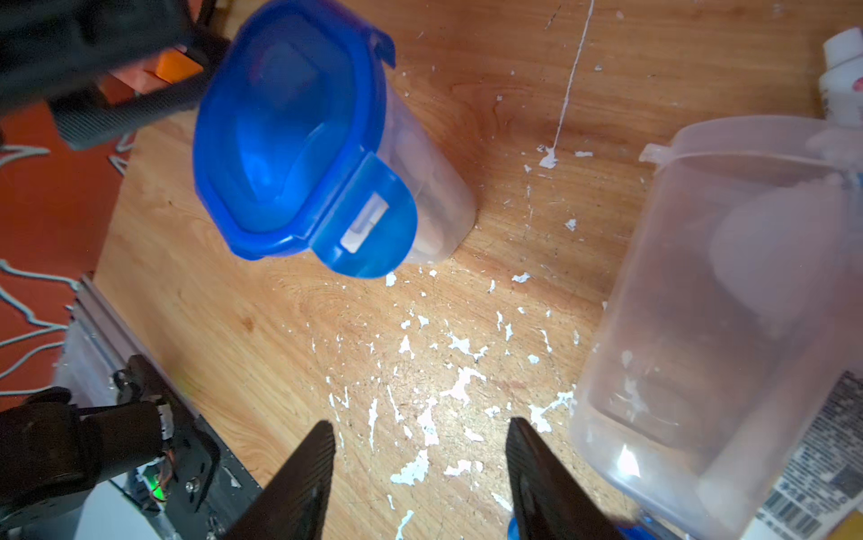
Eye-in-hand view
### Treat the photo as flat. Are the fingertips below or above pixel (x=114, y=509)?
Above

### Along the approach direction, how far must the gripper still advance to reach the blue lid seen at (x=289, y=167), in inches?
1.5 in

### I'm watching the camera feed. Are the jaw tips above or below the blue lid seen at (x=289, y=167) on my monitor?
Below

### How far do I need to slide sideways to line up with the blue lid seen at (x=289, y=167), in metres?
Left 0.044 m

